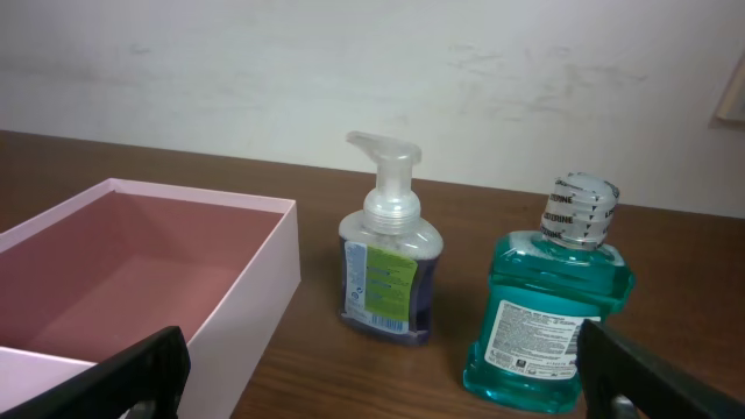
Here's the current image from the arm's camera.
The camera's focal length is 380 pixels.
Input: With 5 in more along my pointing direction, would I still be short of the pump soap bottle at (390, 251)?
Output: Yes.
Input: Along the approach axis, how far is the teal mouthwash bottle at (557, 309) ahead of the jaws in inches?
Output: 4
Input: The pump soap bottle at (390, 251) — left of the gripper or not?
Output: No.
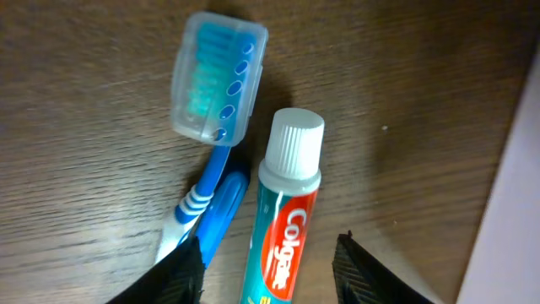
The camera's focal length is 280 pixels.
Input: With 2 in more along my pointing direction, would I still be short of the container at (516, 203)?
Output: No.
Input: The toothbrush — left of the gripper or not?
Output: Yes.
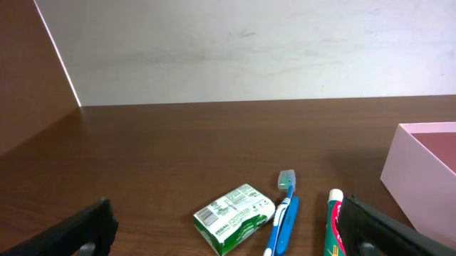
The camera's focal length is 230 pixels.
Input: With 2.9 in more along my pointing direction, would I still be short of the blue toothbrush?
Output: Yes.
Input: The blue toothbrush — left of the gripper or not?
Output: No.
